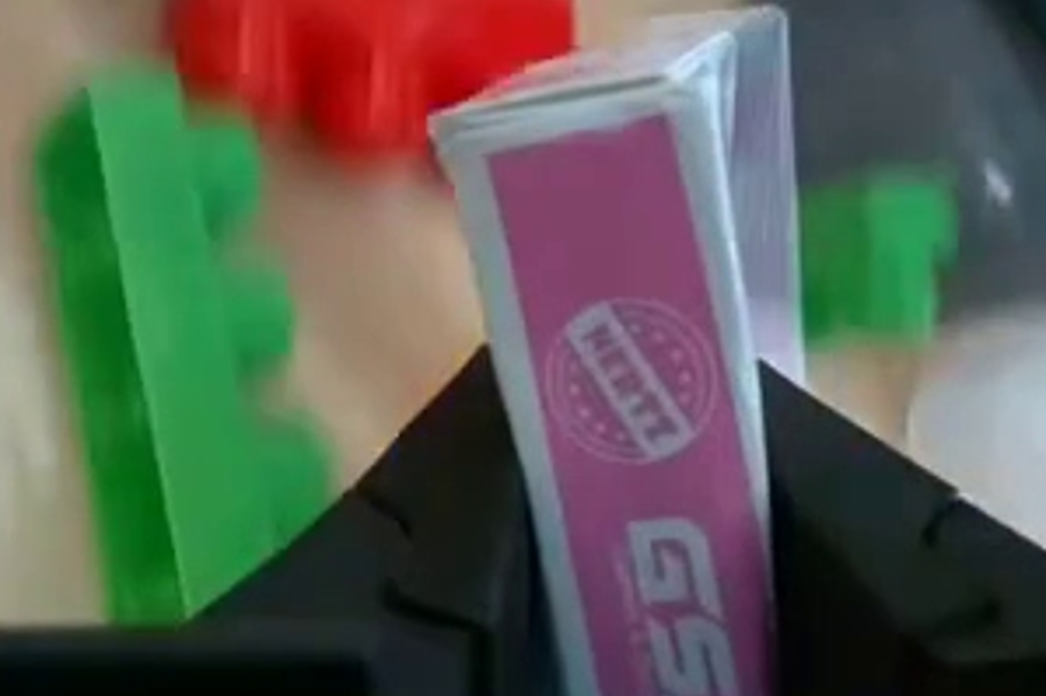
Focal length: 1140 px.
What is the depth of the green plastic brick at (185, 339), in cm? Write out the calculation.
Actual span ≈ 4.2 cm
Opposite edges: (68, 360), (292, 320)
Apparent span = √((292 − 68)² + (360 − 320)²) = 228 px
Depth = focal length × actual span / apparent span = 1140 × 4.2 / 228 = 21.0 cm
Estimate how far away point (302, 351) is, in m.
0.25
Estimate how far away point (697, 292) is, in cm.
7.3
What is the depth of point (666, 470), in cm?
7.5
